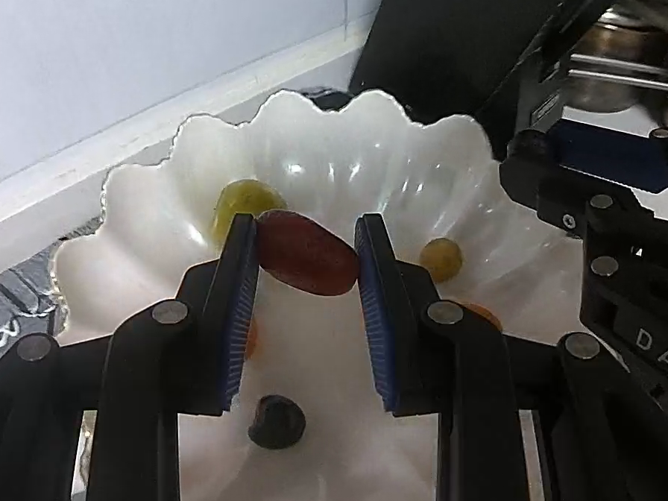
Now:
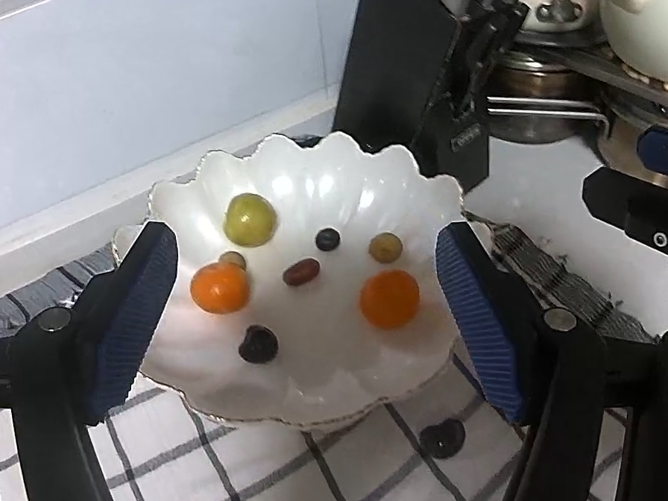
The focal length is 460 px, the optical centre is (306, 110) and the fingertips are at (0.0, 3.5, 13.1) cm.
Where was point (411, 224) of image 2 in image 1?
[475, 226]
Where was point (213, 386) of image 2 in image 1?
[214, 495]
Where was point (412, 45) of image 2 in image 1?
out of view
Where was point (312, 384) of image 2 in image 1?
[355, 492]
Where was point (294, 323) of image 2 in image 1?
[324, 387]
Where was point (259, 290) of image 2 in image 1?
[272, 331]
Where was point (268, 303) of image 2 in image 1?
[286, 354]
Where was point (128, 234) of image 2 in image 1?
[80, 233]
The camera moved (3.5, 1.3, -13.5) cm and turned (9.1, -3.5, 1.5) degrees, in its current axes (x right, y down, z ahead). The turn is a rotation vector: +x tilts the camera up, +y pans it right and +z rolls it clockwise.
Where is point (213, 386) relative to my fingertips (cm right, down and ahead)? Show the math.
Same point in image 1: (214, 495)
Lens distortion: too large to triangulate
Depth by eye ≈ 26.7 cm
Right of the camera ≈ -6.3 cm
Down from the camera ≈ 18.7 cm
Offset = (right, down, depth) - fingertips = (-6.3, 18.7, 26.7) - (0.0, 3.5, 13.1) = (-6.3, 15.2, 13.6) cm
Between the fingers? no
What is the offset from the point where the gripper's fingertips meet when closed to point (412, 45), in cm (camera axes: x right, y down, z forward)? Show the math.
Same point in image 1: out of view, so can't triangulate
Depth by eye ≈ 36.3 cm
Right of the camera ≈ 8.6 cm
Down from the camera ≈ -5.2 cm
Offset = (right, down, depth) - fingertips = (8.6, -5.2, 36.3) - (0.0, 3.5, 13.1) = (8.6, -8.7, 23.2) cm
Between the fingers? no
